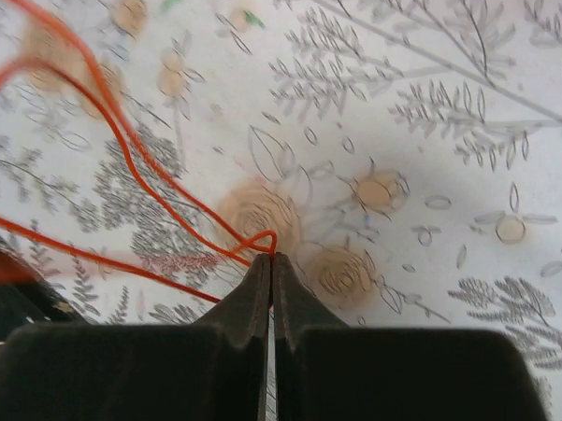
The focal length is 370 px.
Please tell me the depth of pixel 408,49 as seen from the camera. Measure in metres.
It's roughly 0.133 m from the lens.
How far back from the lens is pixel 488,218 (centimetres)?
Somewhere near 13.1 cm.
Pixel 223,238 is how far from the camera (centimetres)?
Its depth is about 16.8 cm.
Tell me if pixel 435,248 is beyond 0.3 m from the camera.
no
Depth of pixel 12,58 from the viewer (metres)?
Looks like 0.198 m.
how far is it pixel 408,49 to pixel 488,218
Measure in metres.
I'd say 0.067 m.
